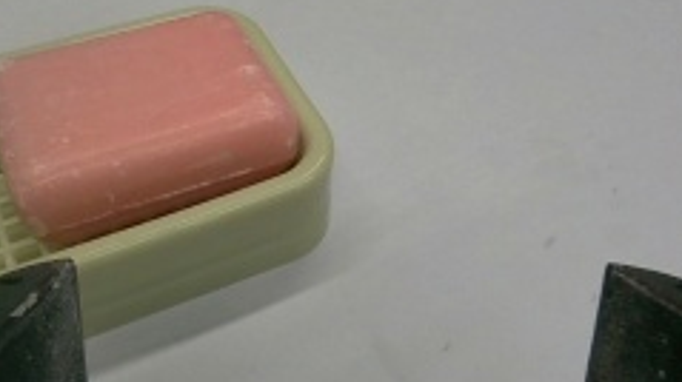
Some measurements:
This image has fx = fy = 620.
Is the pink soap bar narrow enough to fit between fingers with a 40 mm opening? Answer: nope
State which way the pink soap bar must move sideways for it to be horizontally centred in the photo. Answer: right
